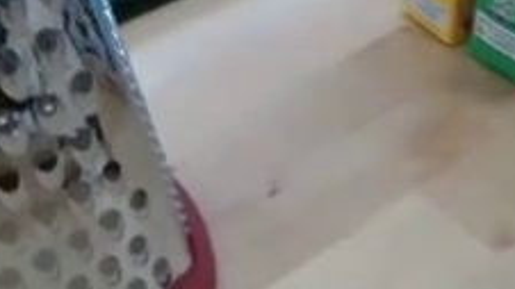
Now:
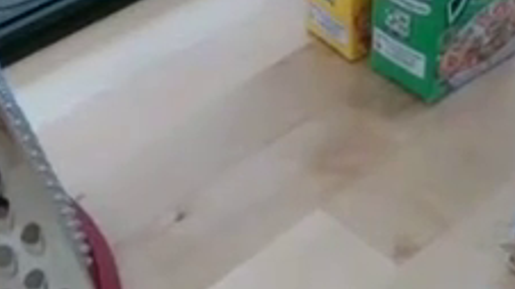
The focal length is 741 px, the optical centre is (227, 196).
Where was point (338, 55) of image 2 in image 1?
[435, 39]
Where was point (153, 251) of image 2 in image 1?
[246, 225]
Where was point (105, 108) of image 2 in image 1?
[197, 80]
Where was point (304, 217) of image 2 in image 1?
[399, 200]
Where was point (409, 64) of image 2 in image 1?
[512, 51]
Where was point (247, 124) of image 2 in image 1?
[341, 103]
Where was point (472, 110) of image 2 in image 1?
out of view
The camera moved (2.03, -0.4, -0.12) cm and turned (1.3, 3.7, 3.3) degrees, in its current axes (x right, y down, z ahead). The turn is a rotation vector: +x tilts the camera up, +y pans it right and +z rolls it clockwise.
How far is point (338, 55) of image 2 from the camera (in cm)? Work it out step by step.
In image 1: (435, 39)
Lens distortion: small
Corrected for the turn = (435, 39) rotated by (-1.3, -3.7, -3.3) degrees = (375, 49)
Disparity in x = 375 - 338 = 37 px
Pixels from centre = 375 - 227 = 148 px
Depth = (focal length * move right - pixels from centre * move ahead) / disparity = (741 * 2.03 - 148 * (-0.12)) / 37 = (1504.23 - (-17.76)) / 37 = 1521.99 / 37 = 41.1 cm
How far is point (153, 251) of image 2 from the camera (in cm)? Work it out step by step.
In image 1: (246, 225)
Lens distortion: small
Corrected for the turn = (246, 225) rotated by (-1.3, -3.7, -3.3) degrees = (200, 242)
Disparity in x = 200 - 153 = 47 px
Pixels from centre = 200 - 227 = -27 px
Depth = (focal length * move right - pixels from centre * move ahead) / disparity = (741 * 2.03 - (-27) * (-0.12)) / 47 = (1504.23 - 3.24) / 47 = 1500.99 / 47 = 31.9 cm
